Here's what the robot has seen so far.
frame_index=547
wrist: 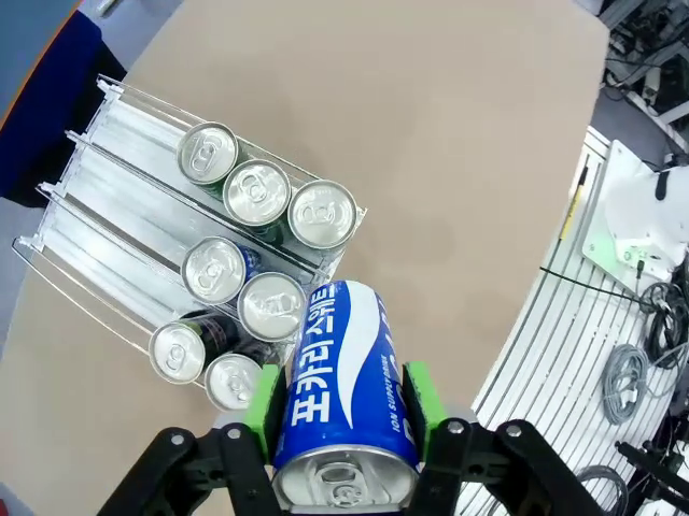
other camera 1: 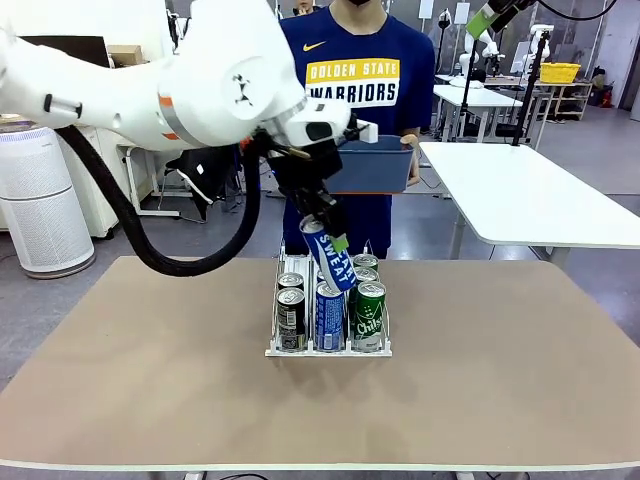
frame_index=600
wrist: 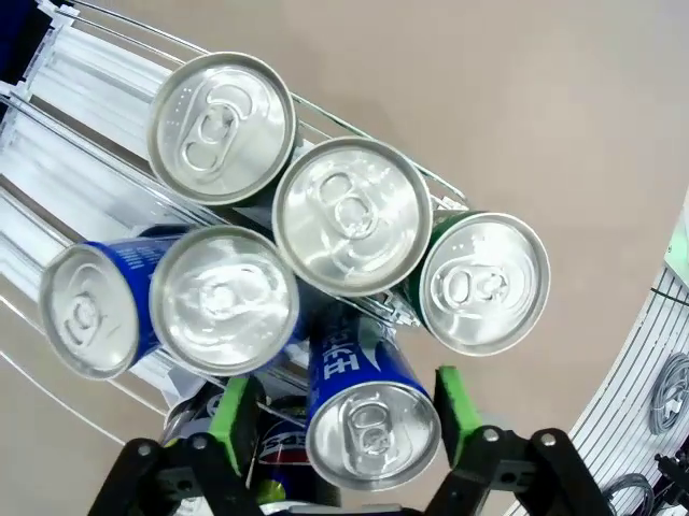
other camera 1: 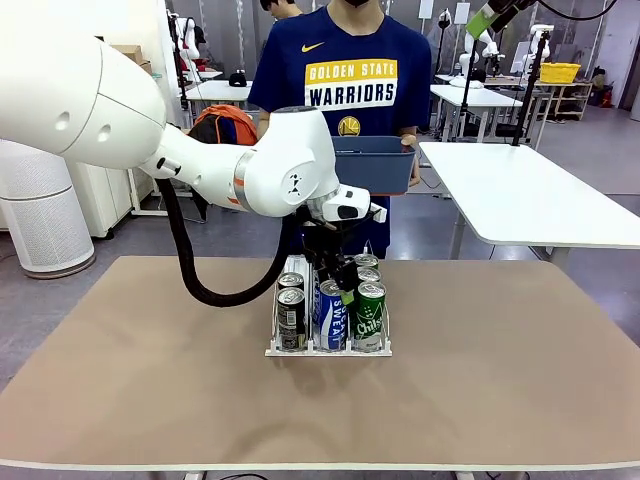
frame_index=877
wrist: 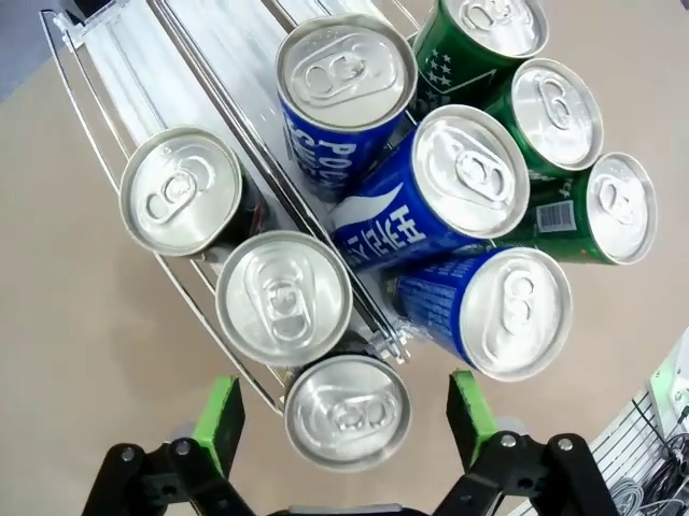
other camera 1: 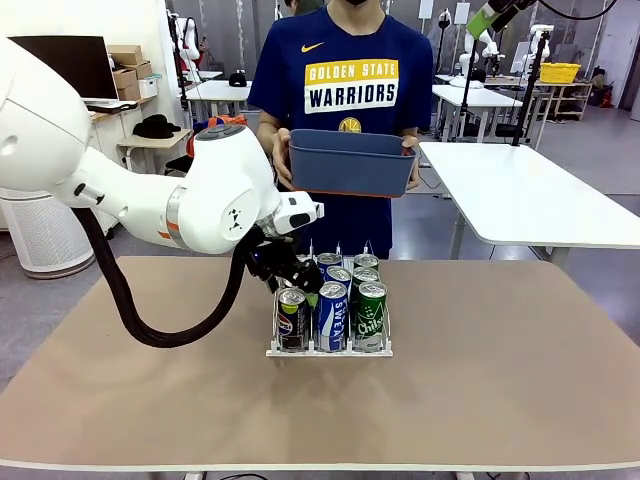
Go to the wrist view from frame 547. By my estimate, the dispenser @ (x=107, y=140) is 41.1 centimetres from the camera.
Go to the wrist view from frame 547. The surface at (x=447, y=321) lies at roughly 43.0 centimetres from the camera.
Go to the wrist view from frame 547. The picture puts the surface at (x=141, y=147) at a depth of 41.4 centimetres.
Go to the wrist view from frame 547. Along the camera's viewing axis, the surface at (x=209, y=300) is 28.0 centimetres out.
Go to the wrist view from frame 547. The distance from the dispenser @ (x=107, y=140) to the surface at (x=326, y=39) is 30.8 centimetres.
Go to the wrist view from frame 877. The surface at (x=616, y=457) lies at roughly 46.4 centimetres from the camera.
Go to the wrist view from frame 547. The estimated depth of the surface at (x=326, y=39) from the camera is 43.7 centimetres.
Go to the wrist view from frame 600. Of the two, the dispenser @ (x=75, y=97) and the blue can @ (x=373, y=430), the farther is the dispenser.
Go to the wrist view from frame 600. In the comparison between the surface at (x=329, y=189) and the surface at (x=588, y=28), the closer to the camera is the surface at (x=329, y=189).
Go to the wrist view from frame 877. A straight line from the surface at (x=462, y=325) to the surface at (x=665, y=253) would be 34.8 centimetres long.
